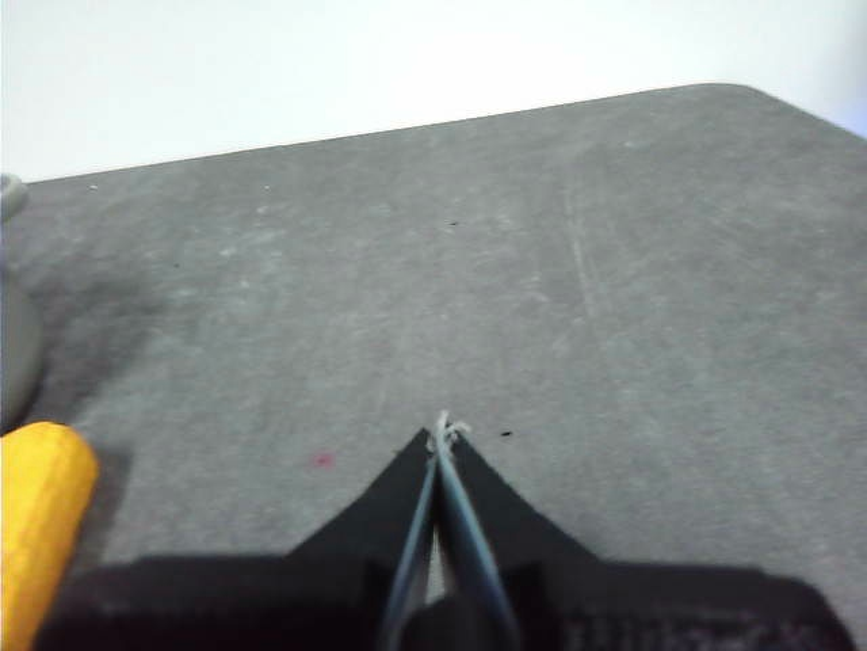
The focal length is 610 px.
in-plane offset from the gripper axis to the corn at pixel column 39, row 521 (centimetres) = left 16.2; down 9.1
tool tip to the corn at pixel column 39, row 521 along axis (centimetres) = 8.6
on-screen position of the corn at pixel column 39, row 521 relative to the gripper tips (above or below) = below
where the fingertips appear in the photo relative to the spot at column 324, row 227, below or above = below
